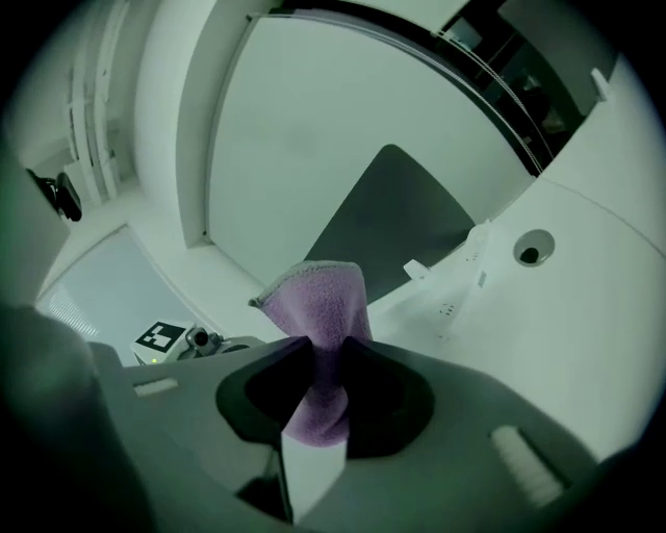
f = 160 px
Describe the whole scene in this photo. A gripper with dark fingers holds a fuzzy purple cloth in a space with mostly pale, smooth surfaces. A dark grey patch lies beyond the cloth, and a small white device with a black-and-white marker sits to the left. The view is strongly curved by a wide-angle lens, with dark corners.
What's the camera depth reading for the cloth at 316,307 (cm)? ~9.9 cm
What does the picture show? It shows a wide-angle view of a gripper pinching a purple cloth among pale surfaces.
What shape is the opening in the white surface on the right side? The opening is round.
